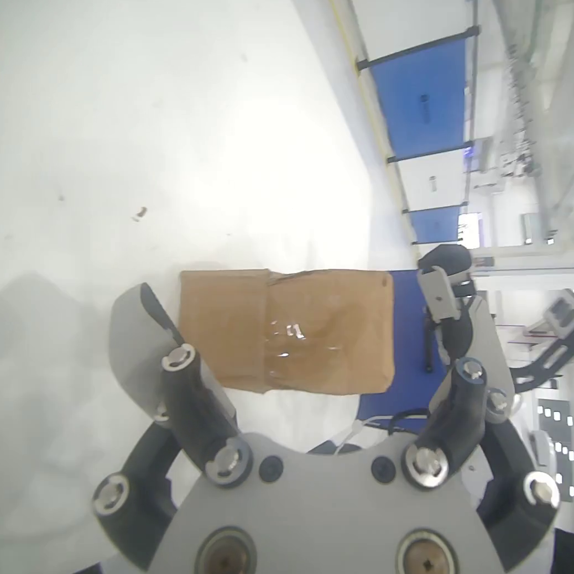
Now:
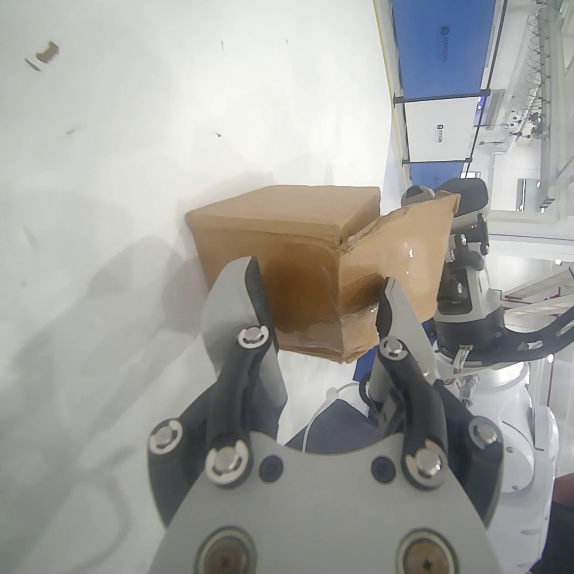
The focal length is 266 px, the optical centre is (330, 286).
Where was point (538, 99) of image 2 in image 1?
[525, 141]
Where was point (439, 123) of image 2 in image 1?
[432, 175]
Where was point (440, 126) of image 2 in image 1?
[432, 177]
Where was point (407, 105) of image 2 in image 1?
[399, 163]
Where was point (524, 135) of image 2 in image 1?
[516, 174]
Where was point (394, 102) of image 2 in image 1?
[386, 162]
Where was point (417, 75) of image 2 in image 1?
[406, 137]
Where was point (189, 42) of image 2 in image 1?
[206, 188]
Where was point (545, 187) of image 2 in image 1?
[546, 220]
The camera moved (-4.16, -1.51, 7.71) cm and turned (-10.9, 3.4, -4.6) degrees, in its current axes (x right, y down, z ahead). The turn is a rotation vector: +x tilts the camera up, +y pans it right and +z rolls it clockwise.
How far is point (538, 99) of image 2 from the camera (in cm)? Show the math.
Same point in image 1: (525, 141)
Lens distortion: too large to triangulate
Estimated depth ≈ 491.1 cm
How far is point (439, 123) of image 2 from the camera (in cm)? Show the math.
Same point in image 1: (432, 175)
Lens distortion: small
Corrected for the turn = (432, 175) rotated by (10.9, -3.4, 4.6) degrees = (435, 122)
Shift in x = 435 - 439 = -4 px, too small to triangulate
Estimated depth ≈ 373.9 cm
